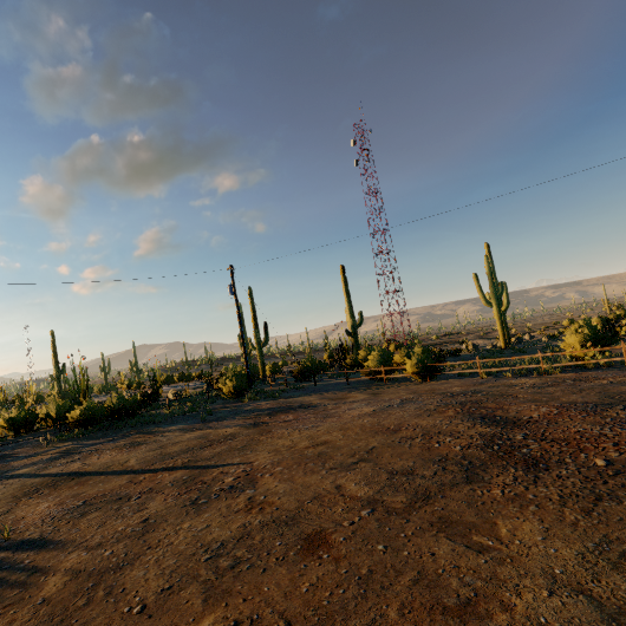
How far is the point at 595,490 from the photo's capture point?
15.5 feet

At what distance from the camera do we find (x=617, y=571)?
331 centimetres

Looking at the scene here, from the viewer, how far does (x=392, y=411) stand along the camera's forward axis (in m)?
11.3

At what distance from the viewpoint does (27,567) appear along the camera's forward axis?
4.71 meters

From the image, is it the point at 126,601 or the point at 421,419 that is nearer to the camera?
the point at 126,601

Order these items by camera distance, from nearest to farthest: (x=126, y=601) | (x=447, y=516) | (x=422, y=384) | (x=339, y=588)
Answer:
(x=339, y=588), (x=126, y=601), (x=447, y=516), (x=422, y=384)

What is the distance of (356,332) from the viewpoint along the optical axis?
33.4 metres

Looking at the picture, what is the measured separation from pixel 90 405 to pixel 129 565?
609 inches

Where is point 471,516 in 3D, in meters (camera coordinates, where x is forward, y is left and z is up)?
(4.50, -1.86, -2.44)

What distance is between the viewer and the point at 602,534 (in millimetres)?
3841

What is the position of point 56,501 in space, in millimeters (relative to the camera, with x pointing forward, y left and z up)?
(7349, 5354, -3973)

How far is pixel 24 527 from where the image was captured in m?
6.12

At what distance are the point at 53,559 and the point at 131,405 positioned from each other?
1525cm

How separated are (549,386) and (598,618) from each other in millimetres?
10827

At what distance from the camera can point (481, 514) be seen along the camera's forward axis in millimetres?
4536

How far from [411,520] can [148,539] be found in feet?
11.9

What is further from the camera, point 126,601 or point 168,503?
point 168,503

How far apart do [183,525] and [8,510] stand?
15.7 feet

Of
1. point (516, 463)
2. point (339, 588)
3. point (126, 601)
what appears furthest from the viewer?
point (516, 463)

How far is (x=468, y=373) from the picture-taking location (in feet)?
61.4

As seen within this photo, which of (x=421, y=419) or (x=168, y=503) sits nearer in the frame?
(x=168, y=503)

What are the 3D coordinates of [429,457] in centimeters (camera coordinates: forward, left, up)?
(677, -204, -263)

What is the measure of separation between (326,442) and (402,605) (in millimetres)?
5891
